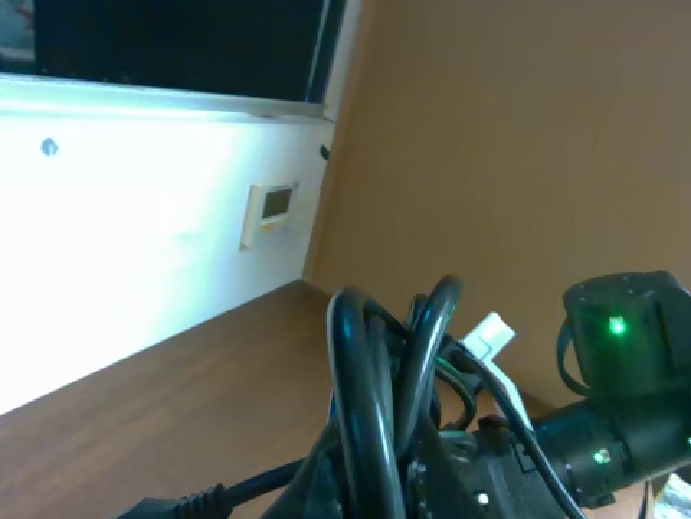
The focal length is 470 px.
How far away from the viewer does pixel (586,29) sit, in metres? The depth of pixel (586,29) is 0.735 metres.
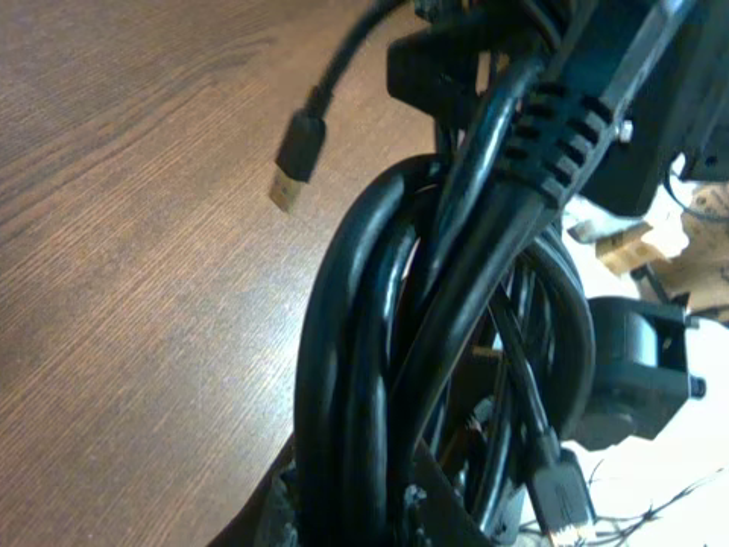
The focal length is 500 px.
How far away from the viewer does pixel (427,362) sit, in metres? The depth of pixel (427,362) is 0.080 metres.
